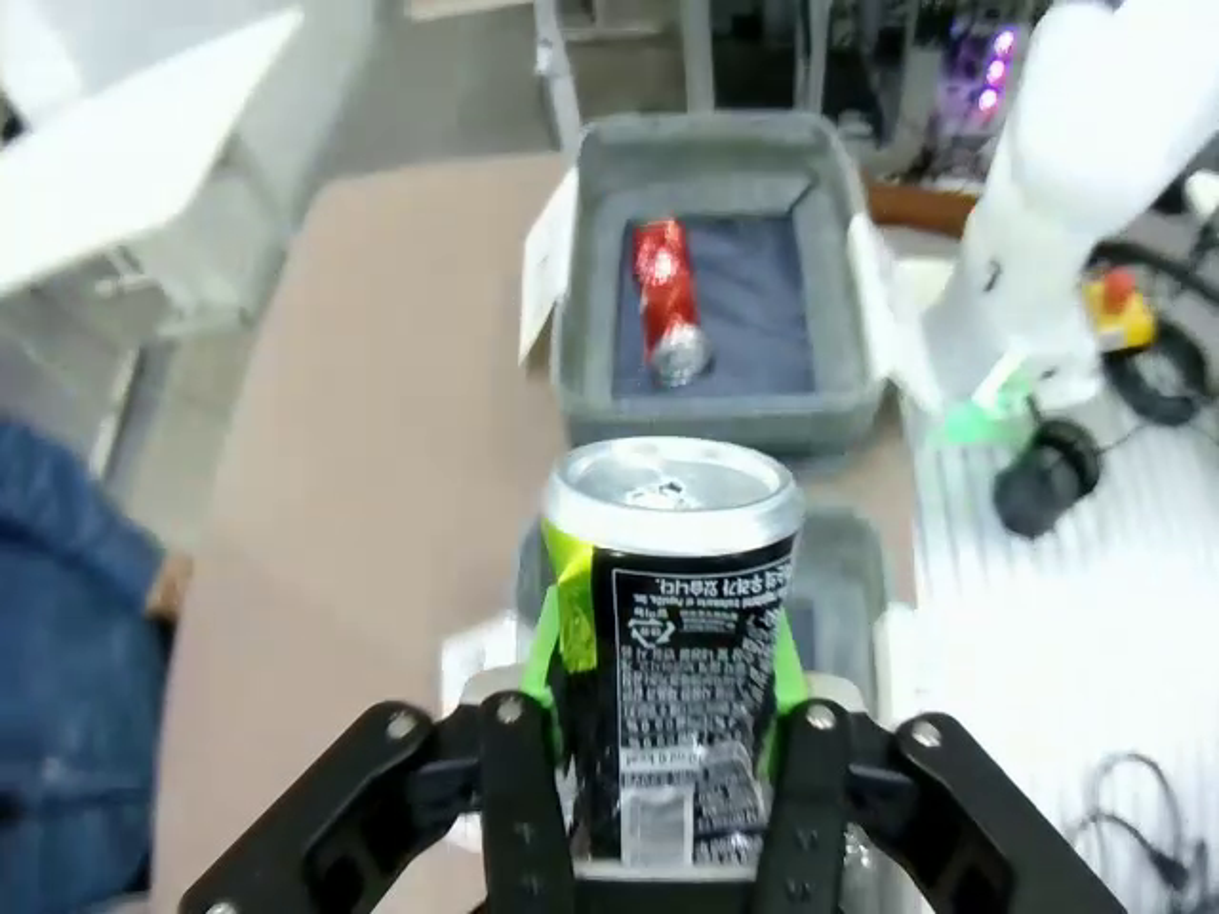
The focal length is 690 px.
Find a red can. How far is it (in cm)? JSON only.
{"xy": [665, 298], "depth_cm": 52.5}
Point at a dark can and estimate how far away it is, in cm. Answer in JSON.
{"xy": [673, 629], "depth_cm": 11.3}
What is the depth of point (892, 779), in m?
0.099
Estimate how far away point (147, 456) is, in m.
1.684
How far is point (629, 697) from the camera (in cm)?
11.7
